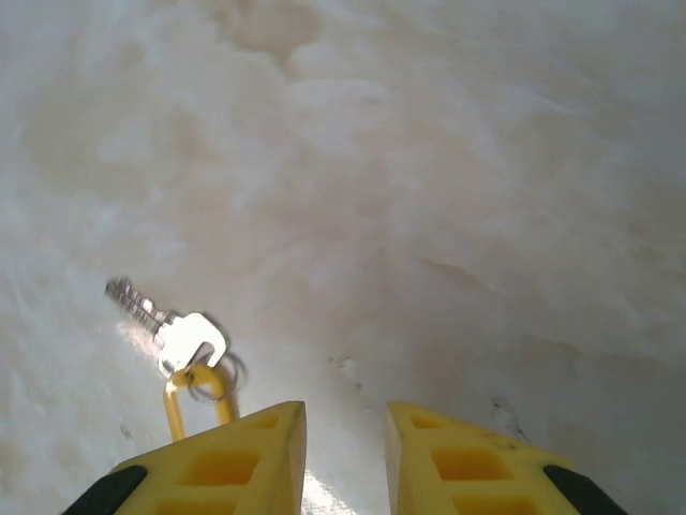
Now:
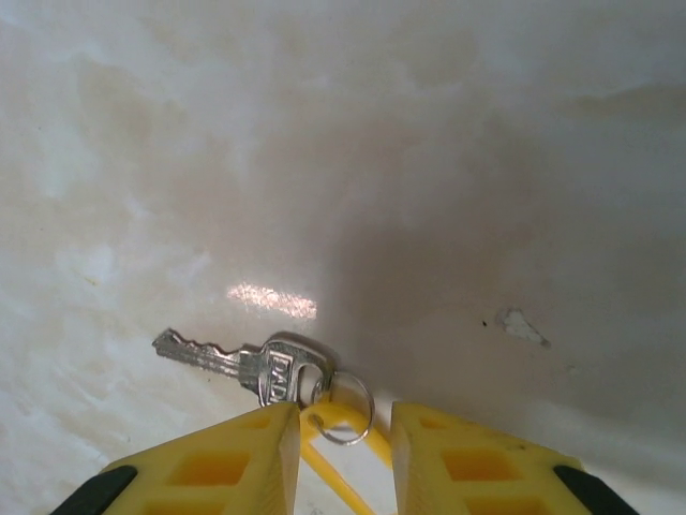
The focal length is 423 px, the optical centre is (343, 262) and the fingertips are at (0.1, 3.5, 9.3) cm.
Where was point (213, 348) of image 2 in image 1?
[150, 302]
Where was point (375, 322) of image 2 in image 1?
[267, 330]
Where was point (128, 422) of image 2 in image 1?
[38, 332]
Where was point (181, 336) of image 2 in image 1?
[132, 285]
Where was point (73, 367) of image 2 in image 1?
[26, 275]
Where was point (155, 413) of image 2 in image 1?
[70, 336]
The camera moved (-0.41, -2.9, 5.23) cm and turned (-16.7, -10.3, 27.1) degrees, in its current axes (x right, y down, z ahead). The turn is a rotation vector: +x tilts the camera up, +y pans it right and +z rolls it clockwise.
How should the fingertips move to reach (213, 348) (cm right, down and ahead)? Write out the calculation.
In image 1: (150, 302)
Lens distortion: small
With the camera's turn undone = (150, 302) rotated by (16.7, 10.3, -27.1) degrees = (244, 245)
Shift in y = 245 - 348 = -103 px
Pixels from centre = 245 - 262 = -17 px
Depth = (focal length · move down - pixels from centre · move ahead) / shift = (423 · (-2.9) - (-17) · 5.23) / (-103) = (-1226.7 - (-88.91)) / (-103) = -1137.79 / (-103) = 11.0 cm
Right of the camera = (x - centre x) · depth / focal length = (213 - 343) · 11.0 / 423 = -3.4 cm
Down from the camera = (y - centre y) · depth / focal length = (348 - 262) · 11.0 / 423 = 2.2 cm
From the fingertips = (right, down, depth) - fingertips = (-3.4, 2.2, 11.0) - (0.1, 3.5, 9.3) = (-3.5, -1.3, 1.7) cm
Between the fingers? no
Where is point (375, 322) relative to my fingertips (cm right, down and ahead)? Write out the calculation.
In image 1: (267, 330)
Lens distortion: small
With the camera's turn undone = (267, 330) rotated by (16.7, 10.3, -27.1) degrees = (352, 219)
Shift in y = 219 - 322 = -103 px
Pixels from centre = 219 - 262 = -43 px
Depth = (focal length · move down - pixels from centre · move ahead) / shift = (423 · (-2.9) - (-43) · 5.23) / (-103) = (-1226.7 - (-224.89)) / (-103) = -1001.81 / (-103) = 9.7 cm
Right of the camera = (x - centre x) · depth / focal length = (375 - 343) · 9.7 / 423 = 0.7 cm
Down from the camera = (y - centre y) · depth / focal length = (322 - 262) · 9.7 / 423 = 1.4 cm
From the fingertips = (right, down, depth) - fingertips = (0.7, 1.4, 9.7) - (0.1, 3.5, 9.3) = (0.6, -2.1, 0.4) cm
Between the fingers? maybe
